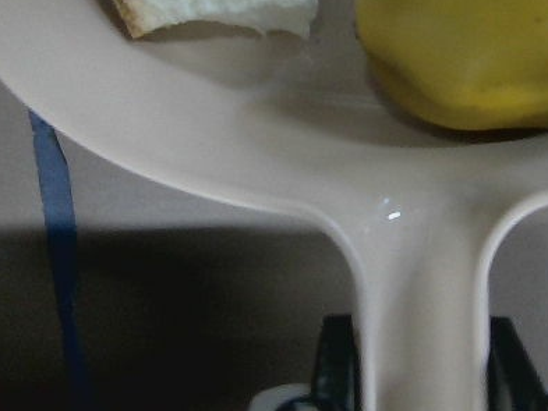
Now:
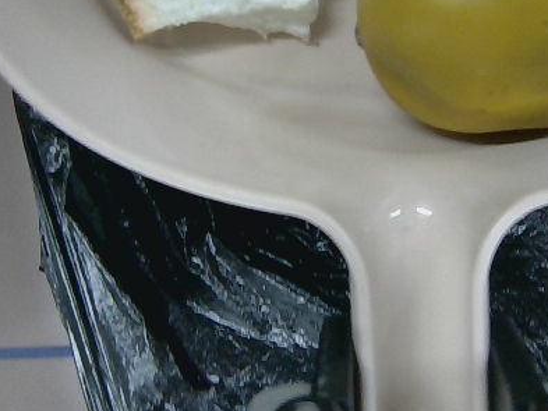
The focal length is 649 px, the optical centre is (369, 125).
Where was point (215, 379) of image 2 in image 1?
out of view
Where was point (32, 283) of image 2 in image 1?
out of view
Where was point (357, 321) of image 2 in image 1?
moved
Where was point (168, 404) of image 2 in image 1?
out of view
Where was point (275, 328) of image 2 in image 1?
out of view
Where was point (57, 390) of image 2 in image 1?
out of view
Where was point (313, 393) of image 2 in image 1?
on the gripper
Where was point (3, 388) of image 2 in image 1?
out of view
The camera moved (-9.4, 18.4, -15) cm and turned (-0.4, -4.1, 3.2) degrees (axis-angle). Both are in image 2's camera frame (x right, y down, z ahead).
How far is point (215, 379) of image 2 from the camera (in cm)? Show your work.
Match in image 1: out of view, so can't triangulate
Estimated depth ≈ 37.9 cm
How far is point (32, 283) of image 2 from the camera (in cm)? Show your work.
Match in image 1: out of view, so can't triangulate
Estimated depth ≈ 45.7 cm
